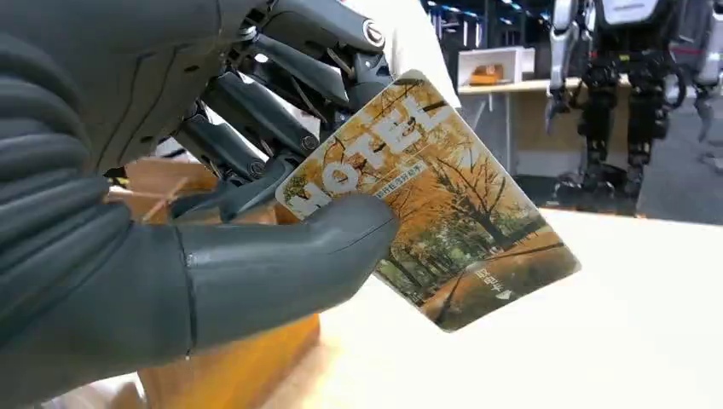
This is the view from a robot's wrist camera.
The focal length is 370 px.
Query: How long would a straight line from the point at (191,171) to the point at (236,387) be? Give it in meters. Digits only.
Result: 0.159
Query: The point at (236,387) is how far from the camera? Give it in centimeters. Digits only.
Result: 22.3
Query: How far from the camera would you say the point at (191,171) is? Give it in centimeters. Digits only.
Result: 28.3
